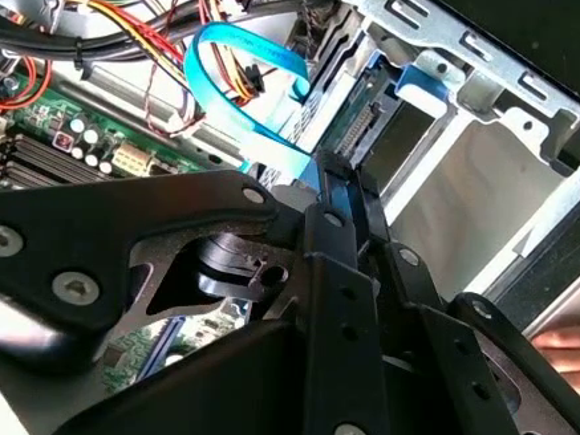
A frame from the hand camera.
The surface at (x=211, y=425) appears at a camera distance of 6.7 cm.
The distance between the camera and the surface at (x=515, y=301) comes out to 18.6 cm.
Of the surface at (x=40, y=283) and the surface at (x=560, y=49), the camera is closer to the surface at (x=40, y=283).
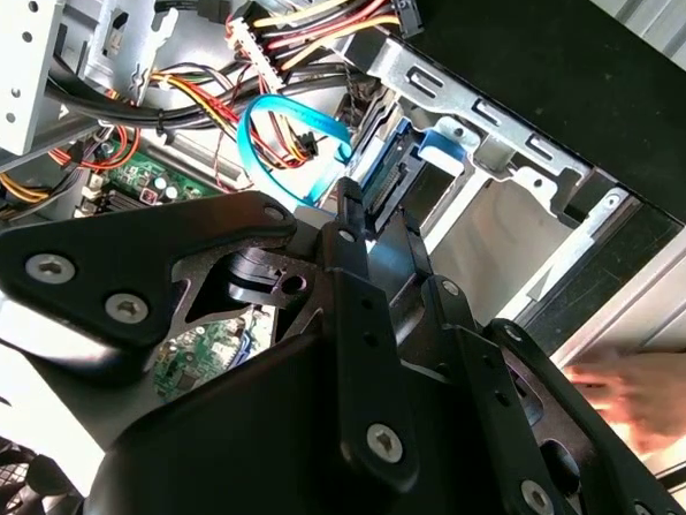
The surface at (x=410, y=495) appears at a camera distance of 6.6 cm.
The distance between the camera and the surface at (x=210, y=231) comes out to 9.4 cm.
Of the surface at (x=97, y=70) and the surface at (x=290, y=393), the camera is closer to the surface at (x=290, y=393).
